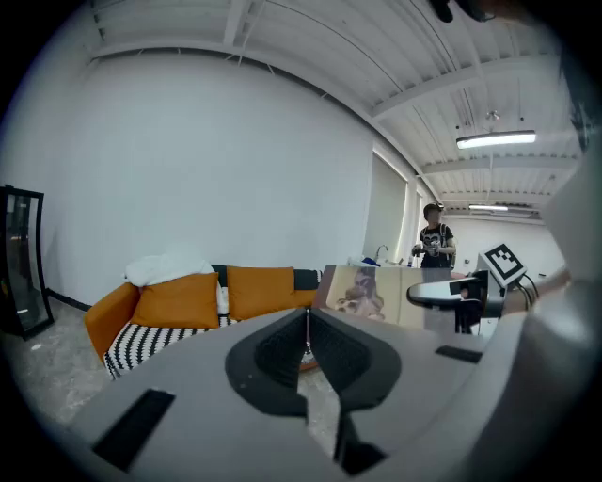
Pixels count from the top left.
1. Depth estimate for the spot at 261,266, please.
Somewhere near 1.18m.
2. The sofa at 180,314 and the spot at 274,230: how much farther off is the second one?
The spot at 274,230 is farther by 0.64m.
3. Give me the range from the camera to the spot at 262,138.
Estimated at 1.08m.
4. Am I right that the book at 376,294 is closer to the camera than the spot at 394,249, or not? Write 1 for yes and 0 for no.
1
